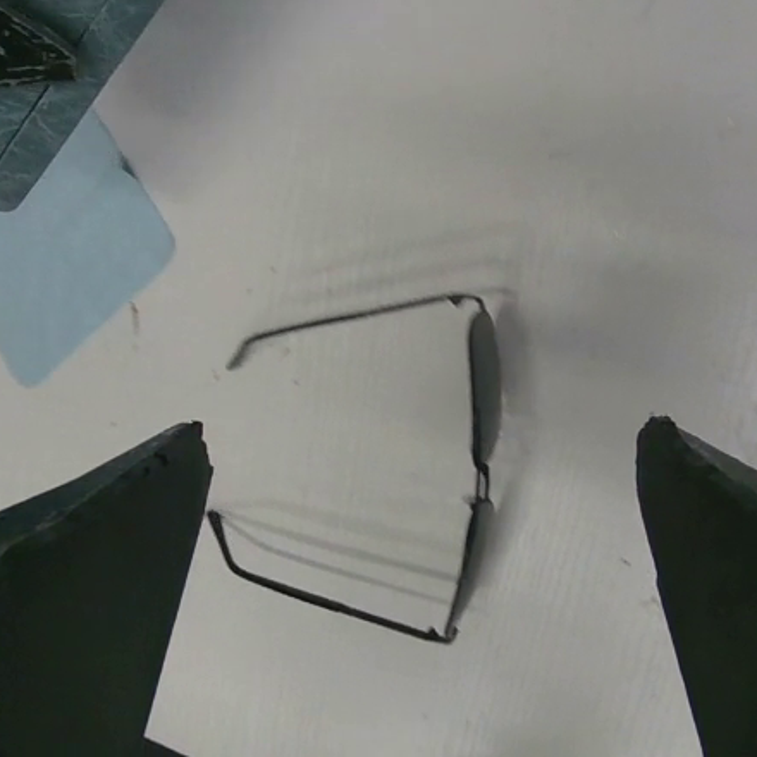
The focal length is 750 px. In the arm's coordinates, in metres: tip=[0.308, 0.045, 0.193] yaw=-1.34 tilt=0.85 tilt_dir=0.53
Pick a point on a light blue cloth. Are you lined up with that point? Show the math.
Light blue cloth: at (52, 262)
Where the gripper would land if lowered vertically: (559, 358)
Offset right in the image: about -0.273 m
Offset up in the image: about 0.047 m
Image right, in the arm's axes = (cos(yaw), sin(yaw)) = (cos(-1.34), sin(-1.34)) = (0.229, -0.973)
Image up, in the arm's axes = (-sin(yaw), cos(yaw)) = (0.973, 0.229)
Move = offset right * image right + offset up * image up = -0.273 * (0.229, -0.973) + 0.047 * (0.973, 0.229) = (-0.017, 0.276) m
New position = tip + move = (0.308, 0.045) + (-0.017, 0.276) = (0.291, 0.321) m
Length of the move = sqrt((-0.017)^2 + 0.276^2) = 0.277 m
Lined up (within 0.02 m)? 0.277 >= 0.02, so no
